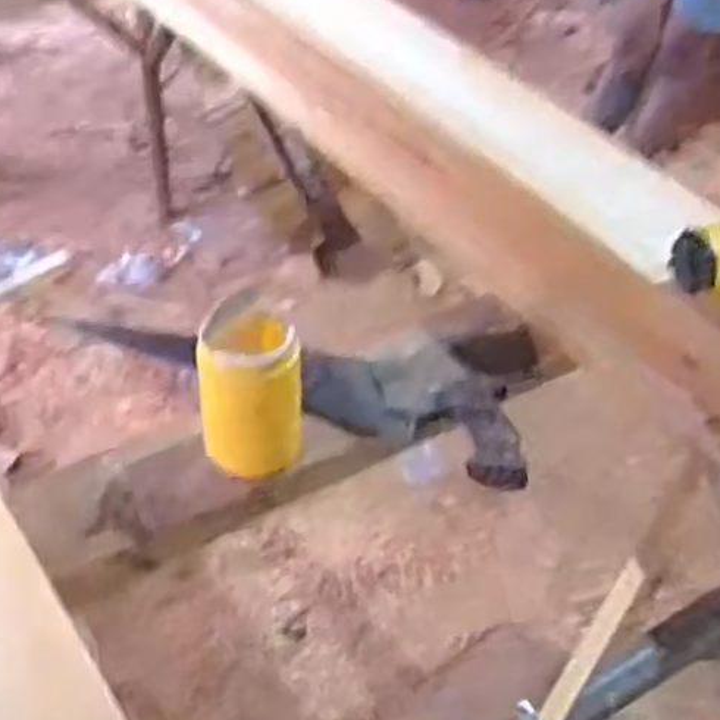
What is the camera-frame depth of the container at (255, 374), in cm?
95.9
